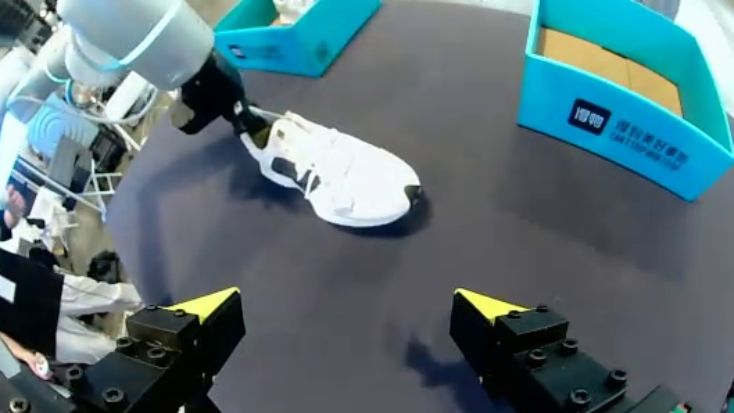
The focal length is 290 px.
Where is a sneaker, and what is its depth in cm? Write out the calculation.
Location: (335, 171)
Edges: (312, 208), (343, 133)
Apparent size = √((343 - 312)² + (208 - 133)²) = 81 px
Real size ≈ 11.1 cm
Depth = focal length · real size / apparent size = 290 · 11.1 / 81 = 39.7 cm
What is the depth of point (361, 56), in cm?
58.5
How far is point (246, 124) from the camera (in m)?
0.375
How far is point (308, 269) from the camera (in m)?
0.417
